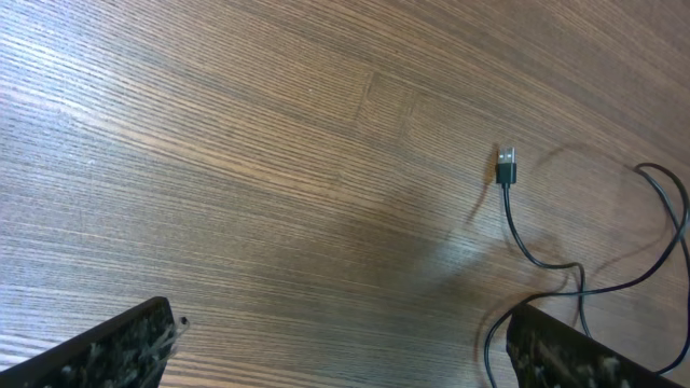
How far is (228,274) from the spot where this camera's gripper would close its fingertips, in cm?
15.6

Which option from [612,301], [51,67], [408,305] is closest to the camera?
[51,67]

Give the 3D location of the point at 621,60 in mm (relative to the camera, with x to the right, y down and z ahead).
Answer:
(253, -123, 317)

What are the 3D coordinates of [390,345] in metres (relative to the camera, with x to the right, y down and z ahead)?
(0.036, 0.119, 0.275)

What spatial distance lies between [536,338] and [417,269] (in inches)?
7.63

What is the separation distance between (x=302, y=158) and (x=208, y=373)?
157mm

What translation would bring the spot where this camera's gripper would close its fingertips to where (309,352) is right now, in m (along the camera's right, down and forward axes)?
(-0.025, 0.082, 0.159)

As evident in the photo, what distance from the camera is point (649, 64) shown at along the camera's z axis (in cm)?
32.8

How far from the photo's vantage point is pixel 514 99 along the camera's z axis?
0.285 metres

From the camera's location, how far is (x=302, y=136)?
0.234 meters

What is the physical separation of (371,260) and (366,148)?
8.3 centimetres

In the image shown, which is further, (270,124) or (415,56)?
(415,56)

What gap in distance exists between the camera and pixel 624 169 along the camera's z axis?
0.335 metres

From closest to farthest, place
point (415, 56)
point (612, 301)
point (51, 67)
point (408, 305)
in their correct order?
point (51, 67) → point (415, 56) → point (408, 305) → point (612, 301)

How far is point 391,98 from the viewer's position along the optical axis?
0.251 metres

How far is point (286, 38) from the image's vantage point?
0.734 ft

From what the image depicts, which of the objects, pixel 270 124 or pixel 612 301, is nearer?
pixel 270 124

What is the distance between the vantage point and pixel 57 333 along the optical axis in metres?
0.203

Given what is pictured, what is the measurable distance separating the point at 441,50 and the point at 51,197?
10.58 inches

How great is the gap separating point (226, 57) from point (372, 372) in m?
0.250

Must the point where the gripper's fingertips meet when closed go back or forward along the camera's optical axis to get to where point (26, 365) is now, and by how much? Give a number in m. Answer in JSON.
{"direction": "back", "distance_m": 0.037}

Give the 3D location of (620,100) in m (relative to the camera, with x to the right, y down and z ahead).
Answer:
(0.256, -0.088, 0.322)

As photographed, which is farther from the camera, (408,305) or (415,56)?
(408,305)

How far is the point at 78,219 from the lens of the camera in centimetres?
19.9

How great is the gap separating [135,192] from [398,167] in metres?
0.173

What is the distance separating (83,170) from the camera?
0.648ft

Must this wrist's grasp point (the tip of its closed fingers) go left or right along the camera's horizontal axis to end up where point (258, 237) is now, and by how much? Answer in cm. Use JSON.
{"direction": "left", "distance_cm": 5.7}
